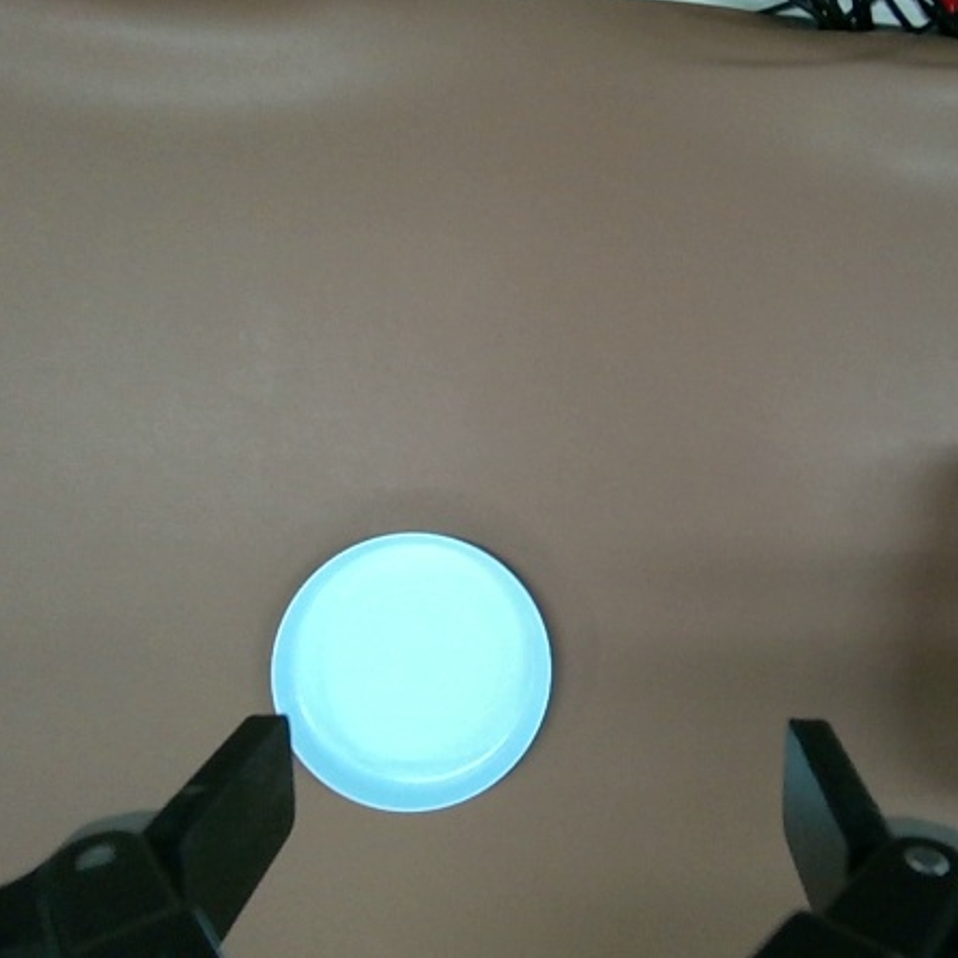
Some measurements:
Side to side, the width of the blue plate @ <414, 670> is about 19 cm.
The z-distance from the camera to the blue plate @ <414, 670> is 57 cm.
